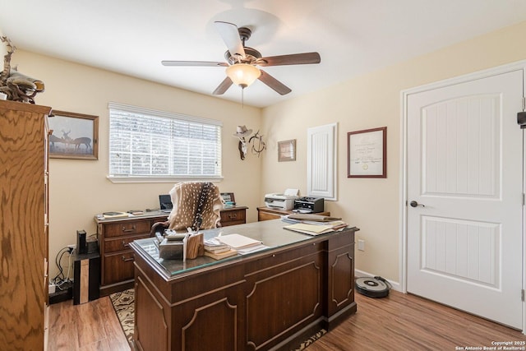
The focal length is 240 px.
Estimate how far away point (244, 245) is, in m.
1.594
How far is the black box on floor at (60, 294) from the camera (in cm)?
249.6
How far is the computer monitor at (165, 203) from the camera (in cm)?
335.7
